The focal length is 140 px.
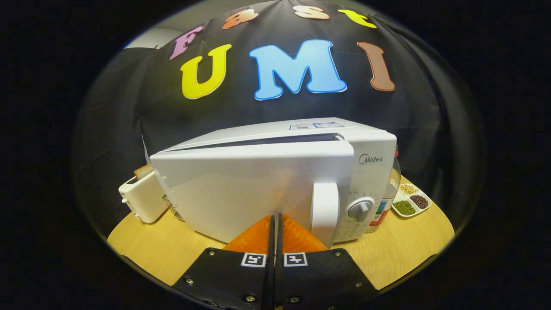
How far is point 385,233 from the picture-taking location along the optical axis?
7.96 inches

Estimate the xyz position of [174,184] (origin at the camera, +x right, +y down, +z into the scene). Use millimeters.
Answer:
(-166, 44, 175)

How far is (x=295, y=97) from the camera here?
1.520 feet

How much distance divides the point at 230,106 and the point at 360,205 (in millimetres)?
576

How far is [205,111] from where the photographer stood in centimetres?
53.7

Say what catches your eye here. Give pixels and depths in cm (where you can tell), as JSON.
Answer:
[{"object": "microwave door", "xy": [254, 189], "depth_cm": 13.1}, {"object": "handle", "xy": [326, 211], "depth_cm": 9.9}, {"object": "wooden table", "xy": [146, 249]}]

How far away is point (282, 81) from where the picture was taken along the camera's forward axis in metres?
0.444

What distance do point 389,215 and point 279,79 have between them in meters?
0.606

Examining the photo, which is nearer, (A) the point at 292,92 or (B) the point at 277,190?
(B) the point at 277,190

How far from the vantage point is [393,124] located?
402 mm

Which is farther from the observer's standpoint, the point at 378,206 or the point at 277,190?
the point at 378,206

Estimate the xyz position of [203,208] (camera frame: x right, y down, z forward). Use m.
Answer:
(-0.113, 0.082, 0.177)

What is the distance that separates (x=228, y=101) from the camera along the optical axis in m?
0.510

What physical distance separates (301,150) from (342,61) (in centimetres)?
52.5

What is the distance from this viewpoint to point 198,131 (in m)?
0.574

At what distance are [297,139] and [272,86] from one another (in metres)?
0.431

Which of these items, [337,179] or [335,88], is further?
[335,88]

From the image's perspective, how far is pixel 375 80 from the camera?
13.96 inches
